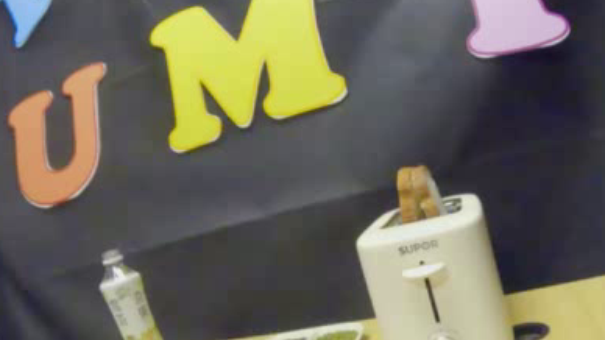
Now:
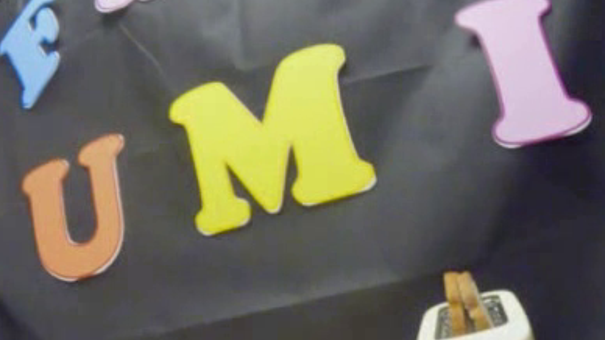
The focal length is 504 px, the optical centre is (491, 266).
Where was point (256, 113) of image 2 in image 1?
[232, 32]
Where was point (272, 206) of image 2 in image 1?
[243, 121]
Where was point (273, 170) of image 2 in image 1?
[246, 85]
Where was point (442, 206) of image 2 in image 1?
[412, 117]
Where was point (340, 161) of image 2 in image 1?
[312, 74]
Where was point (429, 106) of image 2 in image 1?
[404, 21]
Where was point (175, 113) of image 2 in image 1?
[155, 37]
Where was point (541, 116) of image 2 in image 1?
[518, 28]
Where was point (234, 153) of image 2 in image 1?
[209, 71]
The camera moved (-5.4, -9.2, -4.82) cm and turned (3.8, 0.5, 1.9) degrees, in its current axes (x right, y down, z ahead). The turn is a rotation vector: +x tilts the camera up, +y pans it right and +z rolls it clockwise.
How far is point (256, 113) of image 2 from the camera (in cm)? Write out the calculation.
In image 1: (232, 32)
Lens distortion: too large to triangulate
Depth: about 73.8 cm
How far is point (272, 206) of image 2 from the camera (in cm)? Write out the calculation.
In image 1: (243, 121)
Lens distortion: too large to triangulate
Depth: about 76.3 cm
